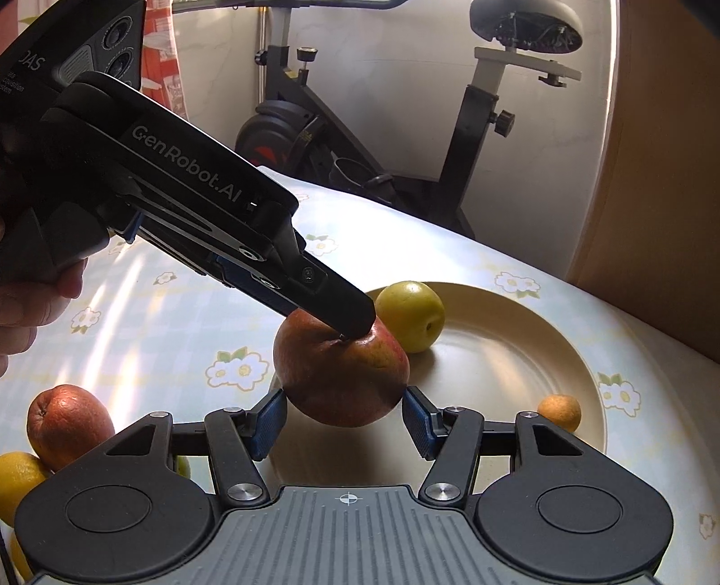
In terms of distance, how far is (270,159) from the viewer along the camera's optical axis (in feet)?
3.097

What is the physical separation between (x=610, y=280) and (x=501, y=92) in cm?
68.8

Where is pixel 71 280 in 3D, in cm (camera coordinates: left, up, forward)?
(9.9, 1.3, 9.2)

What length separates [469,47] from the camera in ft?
2.073

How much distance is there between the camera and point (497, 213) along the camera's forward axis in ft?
2.914

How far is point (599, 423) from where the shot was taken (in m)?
0.143

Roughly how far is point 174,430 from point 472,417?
0.086 metres

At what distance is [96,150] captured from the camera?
5.5cm

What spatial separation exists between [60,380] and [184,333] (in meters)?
0.139

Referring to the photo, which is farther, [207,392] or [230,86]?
[230,86]

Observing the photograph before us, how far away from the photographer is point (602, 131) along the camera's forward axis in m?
0.547

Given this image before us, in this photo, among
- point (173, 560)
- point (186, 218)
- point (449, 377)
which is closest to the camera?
point (173, 560)

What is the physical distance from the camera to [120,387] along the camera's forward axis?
217 mm

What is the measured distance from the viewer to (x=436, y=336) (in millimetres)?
207

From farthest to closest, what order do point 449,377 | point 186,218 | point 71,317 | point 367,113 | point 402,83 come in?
point 367,113, point 402,83, point 71,317, point 449,377, point 186,218

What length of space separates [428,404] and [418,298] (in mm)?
99

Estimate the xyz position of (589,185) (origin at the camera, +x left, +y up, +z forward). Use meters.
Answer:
(-0.633, 0.336, 0.656)

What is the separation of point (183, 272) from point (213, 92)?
3.414 ft

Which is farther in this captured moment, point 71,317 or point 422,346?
point 71,317

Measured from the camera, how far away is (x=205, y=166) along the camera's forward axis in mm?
65

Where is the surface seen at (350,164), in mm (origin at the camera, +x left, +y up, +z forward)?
(-10, 297, 623)

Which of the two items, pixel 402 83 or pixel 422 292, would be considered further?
pixel 402 83
